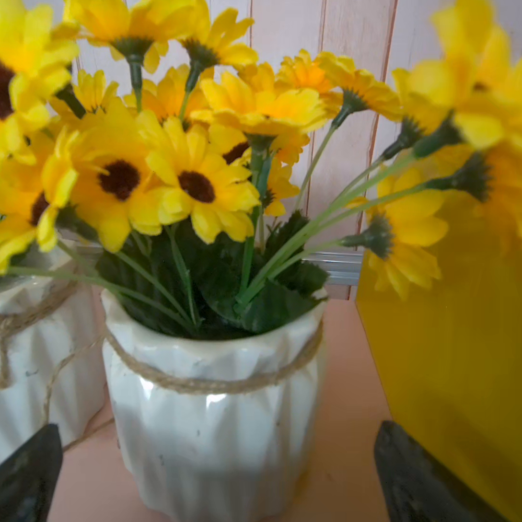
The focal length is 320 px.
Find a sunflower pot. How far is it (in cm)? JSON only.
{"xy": [215, 451], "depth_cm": 10.3}
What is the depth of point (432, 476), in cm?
7.1
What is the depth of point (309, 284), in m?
0.108
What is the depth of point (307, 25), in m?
0.336
